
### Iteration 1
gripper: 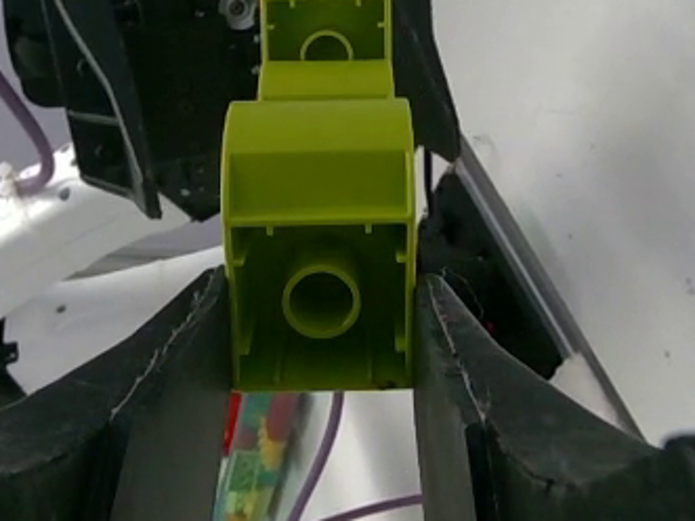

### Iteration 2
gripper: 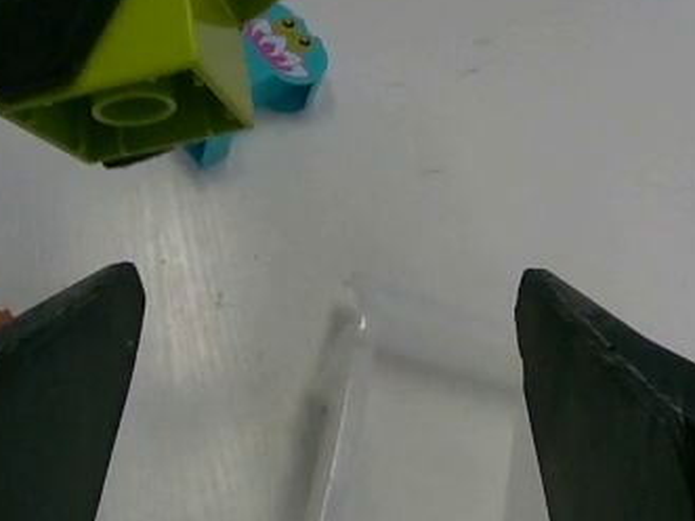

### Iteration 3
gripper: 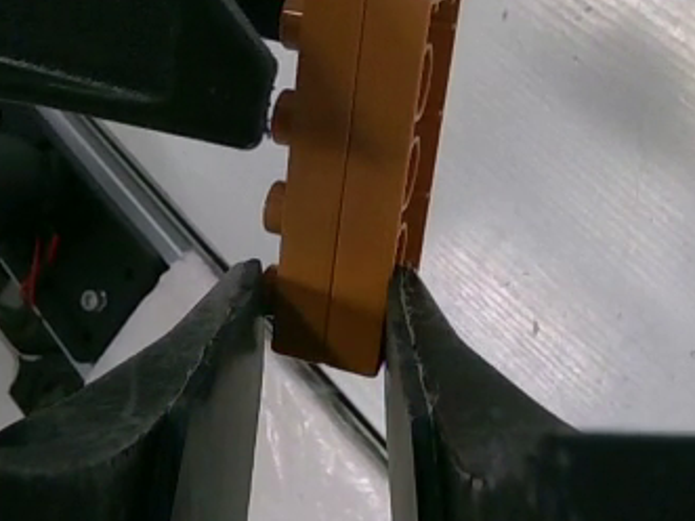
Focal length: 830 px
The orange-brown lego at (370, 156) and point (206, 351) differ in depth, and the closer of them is point (206, 351).
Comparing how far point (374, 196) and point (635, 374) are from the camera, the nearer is point (374, 196).
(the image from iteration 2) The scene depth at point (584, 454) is 4 inches.
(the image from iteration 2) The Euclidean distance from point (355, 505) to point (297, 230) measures 6 inches.
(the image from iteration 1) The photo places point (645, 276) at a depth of 19 inches.
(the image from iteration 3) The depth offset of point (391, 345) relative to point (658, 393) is -7 inches.
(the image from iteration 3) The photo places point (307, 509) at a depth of 14 inches.
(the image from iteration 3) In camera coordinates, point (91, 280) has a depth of 17 inches.
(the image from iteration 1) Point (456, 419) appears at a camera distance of 3 inches.
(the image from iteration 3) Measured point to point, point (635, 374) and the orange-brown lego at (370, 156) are 8 inches apart.
